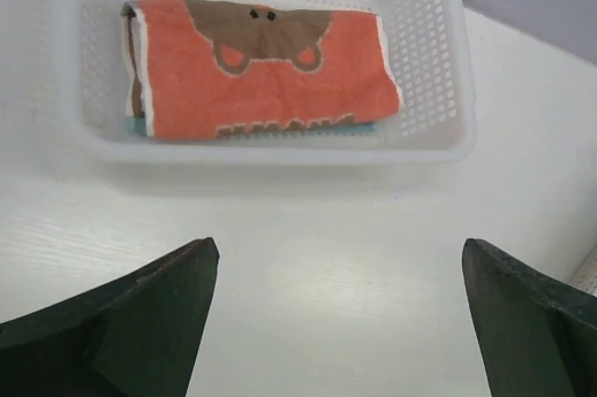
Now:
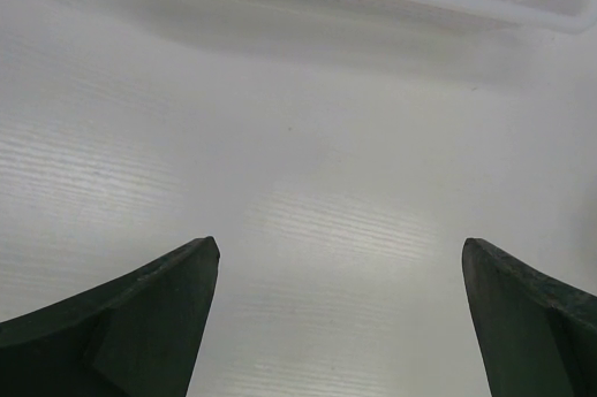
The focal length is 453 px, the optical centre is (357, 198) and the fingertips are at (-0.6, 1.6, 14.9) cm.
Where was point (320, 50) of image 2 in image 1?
[256, 190]
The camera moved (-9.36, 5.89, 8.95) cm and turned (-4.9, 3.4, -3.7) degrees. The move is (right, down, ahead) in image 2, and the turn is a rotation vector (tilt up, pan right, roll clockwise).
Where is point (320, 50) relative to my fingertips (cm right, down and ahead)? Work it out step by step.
In image 1: (256, 190)
Lens distortion: small
With the camera's turn undone = (256, 190) rotated by (4.9, -3.4, 3.7) degrees = (229, 143)
Disparity in y = 143 − 50 = 93 px
Pixels from centre = 143 − 198 = -55 px
Depth = (focal length × move down − pixels from centre × move ahead) ÷ disparity = (453 × 5.89 − (-55) × 8.95) ÷ 93 = (2668.17 − (-492.25)) ÷ 93 = 3160.42 ÷ 93 = 34.0 cm
Right of the camera = (x − centre x) × depth ÷ focal length = (320 − 357) × 34.0 ÷ 453 = -2.8 cm
Down from the camera = (y − centre y) × depth ÷ focal length = (50 − 198) × 34.0 ÷ 453 = -11.1 cm
From the fingertips = (right, down, depth) − fingertips = (-2.8, -11.1, 34.0) − (-0.6, 1.6, 14.9) = (-2.2, -12.7, 19.1) cm
Between the fingers? no
